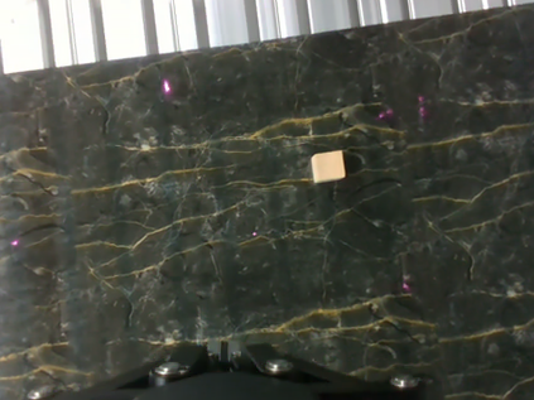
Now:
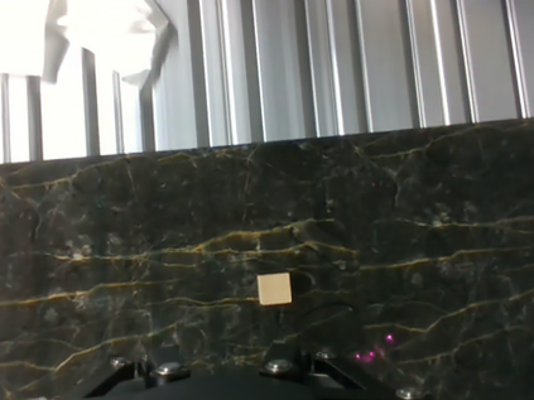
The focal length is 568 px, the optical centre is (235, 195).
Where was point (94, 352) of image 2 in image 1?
[166, 231]
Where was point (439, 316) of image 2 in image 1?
[483, 187]
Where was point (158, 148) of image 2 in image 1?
[212, 44]
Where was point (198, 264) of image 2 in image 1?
[255, 150]
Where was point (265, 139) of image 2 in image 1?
[312, 31]
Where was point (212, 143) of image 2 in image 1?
[263, 37]
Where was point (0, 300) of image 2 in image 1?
[79, 188]
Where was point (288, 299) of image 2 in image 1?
[342, 175]
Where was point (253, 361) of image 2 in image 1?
[310, 235]
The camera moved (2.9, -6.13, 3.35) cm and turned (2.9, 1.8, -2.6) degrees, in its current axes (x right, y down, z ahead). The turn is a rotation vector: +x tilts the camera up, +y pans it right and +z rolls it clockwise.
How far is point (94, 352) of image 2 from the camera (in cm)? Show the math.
Same point in image 1: (166, 231)
Lens distortion: small
With the camera's turn undone = (166, 231) rotated by (-2.9, -1.8, 2.6) degrees = (145, 257)
Disparity in y = 257 - 352 = -95 px
Pixels from centre = 257 - 195 = 62 px
Depth = (focal length * move down - pixels from centre * move ahead) / disparity = (568 * (-6.13) - 62 * 3.35) / (-95) = (-3481.84 - 207.7) / (-95) = -3689.54 / (-95) = 38.8 cm
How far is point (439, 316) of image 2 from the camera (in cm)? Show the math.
Same point in image 1: (483, 187)
Lens distortion: small
With the camera's turn undone = (483, 187) rotated by (-2.9, -1.8, 2.6) degrees = (462, 226)
Disparity in y = 226 - 316 = -90 px
Pixels from centre = 226 - 195 = 31 px
Depth = (focal length * move down - pixels from centre * move ahead) / disparity = (568 * (-6.13) - 31 * 3.35) / (-90) = (-3481.84 - 103.85) / (-90) = -3585.69 / (-90) = 39.8 cm
